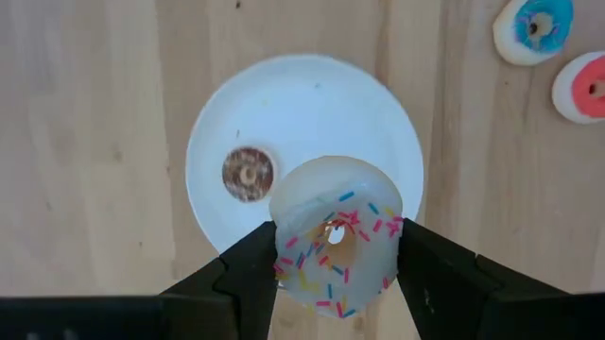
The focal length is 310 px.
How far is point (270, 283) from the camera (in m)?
0.09
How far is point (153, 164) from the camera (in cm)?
28.8
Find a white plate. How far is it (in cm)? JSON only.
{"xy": [301, 107], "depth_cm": 25.8}
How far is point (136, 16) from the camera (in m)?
0.26
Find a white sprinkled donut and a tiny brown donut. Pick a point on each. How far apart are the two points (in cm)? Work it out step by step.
White sprinkled donut: pixel (335, 206), depth: about 10.3 cm
Tiny brown donut: pixel (249, 171), depth: about 25.6 cm
Gap across the image: about 5.8 cm
Depth gap = 25.6 - 10.3 = 15.3 cm
Straight-line distance = sqrt(gap across the image^2 + depth gap^2) = sqrt(5.8^2 + 15.3^2) = 16.4 cm
